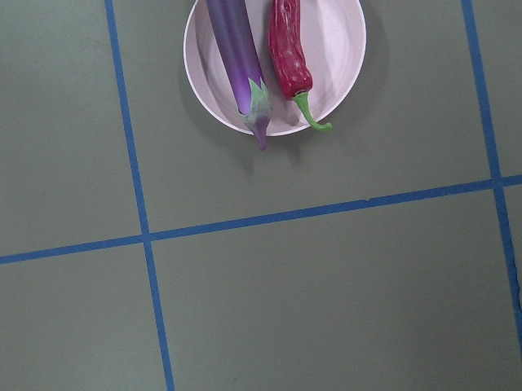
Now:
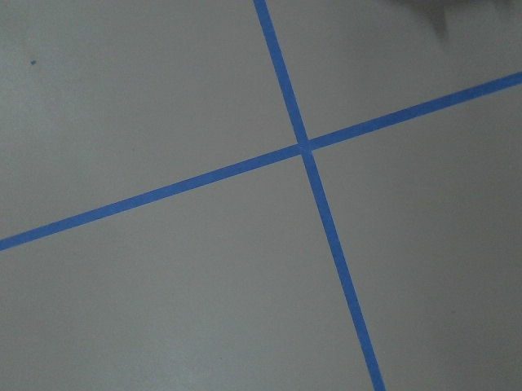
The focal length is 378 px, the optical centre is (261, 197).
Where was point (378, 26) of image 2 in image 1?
[206, 160]
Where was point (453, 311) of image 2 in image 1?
[235, 378]
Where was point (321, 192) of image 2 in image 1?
[154, 272]
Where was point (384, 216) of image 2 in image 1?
[194, 297]
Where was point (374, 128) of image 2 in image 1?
[195, 232]
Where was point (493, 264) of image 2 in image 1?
[268, 349]
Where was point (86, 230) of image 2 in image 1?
out of view
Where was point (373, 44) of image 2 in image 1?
[201, 172]
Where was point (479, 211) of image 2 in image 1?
[262, 307]
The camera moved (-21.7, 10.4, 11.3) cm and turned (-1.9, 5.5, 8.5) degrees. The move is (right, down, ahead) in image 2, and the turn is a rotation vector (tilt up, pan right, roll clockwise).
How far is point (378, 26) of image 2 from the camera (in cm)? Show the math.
Match in image 1: (206, 160)
Lens distortion: small
Without the rotation = (206, 160) rotated by (1.9, -5.5, -8.5) degrees = (162, 158)
Parallax in x = 162 − 378 = -216 px
Pixels from centre = 162 − 261 = -99 px
Depth = (focal length × move right − pixels from centre × move ahead) / parallax = (378 × (-21.7) − (-99) × 11.3) / (-216) = (-8202.6 − (-1118.7)) / (-216) = -7083.9 / (-216) = 32.8 cm
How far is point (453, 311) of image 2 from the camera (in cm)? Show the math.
Match in image 1: (235, 378)
Lens distortion: small
Without the rotation = (235, 378) rotated by (1.9, -5.5, -8.5) degrees = (225, 369)
Parallax in x = 225 − 453 = -228 px
Pixels from centre = 225 − 261 = -36 px
Depth = (focal length × move right − pixels from centre × move ahead) / parallax = (378 × (-21.7) − (-36) × 11.3) / (-228) = (-8202.6 − (-406.8)) / (-228) = -7795.8 / (-228) = 34.2 cm
